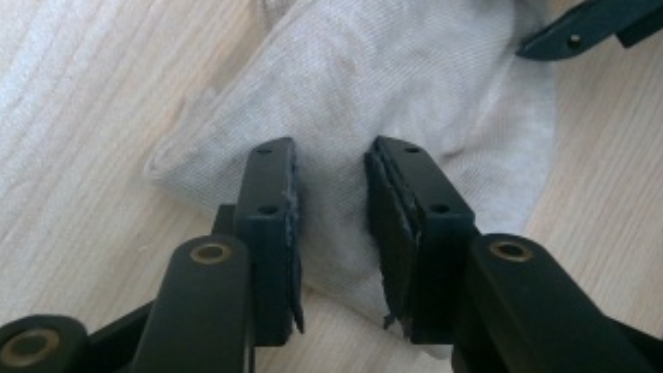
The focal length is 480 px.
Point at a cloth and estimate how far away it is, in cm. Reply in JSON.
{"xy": [382, 62], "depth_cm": 10.0}
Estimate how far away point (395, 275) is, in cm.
8.4
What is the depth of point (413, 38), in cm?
10.6
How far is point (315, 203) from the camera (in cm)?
9.6
